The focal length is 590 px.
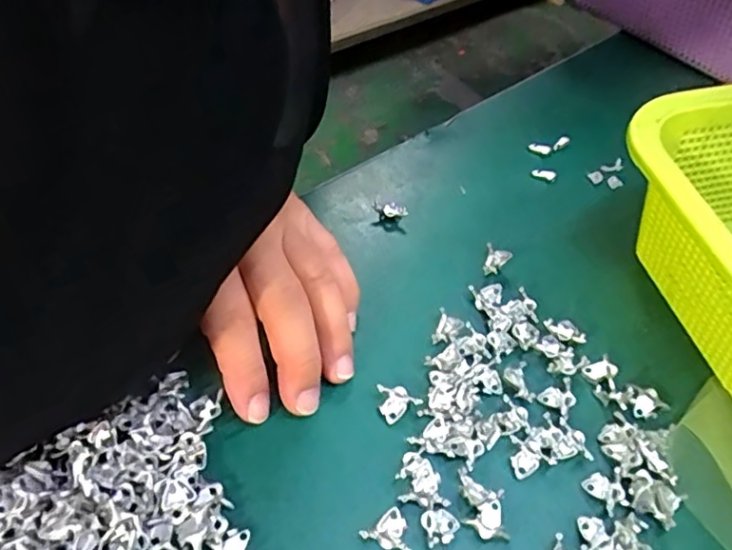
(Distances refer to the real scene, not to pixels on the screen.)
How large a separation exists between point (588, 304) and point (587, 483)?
0.086m

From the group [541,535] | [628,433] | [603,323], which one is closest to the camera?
[541,535]

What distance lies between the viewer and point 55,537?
0.195m

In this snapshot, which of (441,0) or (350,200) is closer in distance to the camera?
(350,200)

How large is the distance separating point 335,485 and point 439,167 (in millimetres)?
185

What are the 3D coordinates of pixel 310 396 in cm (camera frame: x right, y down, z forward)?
(-2.2, 4.8, 23.4)

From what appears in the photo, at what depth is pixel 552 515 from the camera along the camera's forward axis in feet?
0.711

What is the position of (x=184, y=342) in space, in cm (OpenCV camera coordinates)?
(-7.1, 2.6, 23.2)

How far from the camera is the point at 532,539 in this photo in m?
0.211

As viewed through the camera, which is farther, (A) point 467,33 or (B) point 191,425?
(A) point 467,33

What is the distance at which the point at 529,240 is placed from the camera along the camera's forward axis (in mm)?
302

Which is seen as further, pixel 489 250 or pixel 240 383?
pixel 489 250

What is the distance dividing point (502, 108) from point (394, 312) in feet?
0.532

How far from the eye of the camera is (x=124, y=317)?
8.02 inches

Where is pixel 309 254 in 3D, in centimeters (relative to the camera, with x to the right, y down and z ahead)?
(-2.4, -0.9, 25.3)

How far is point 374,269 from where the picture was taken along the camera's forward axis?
0.293 metres

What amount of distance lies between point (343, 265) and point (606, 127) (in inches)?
7.99

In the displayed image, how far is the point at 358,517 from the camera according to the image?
0.216 metres

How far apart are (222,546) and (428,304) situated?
134 mm

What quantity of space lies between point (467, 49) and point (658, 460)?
168.8 cm

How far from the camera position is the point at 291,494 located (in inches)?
8.64

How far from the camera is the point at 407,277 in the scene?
290 mm

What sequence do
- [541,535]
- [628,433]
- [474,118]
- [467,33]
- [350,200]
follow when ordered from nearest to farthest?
1. [541,535]
2. [628,433]
3. [350,200]
4. [474,118]
5. [467,33]
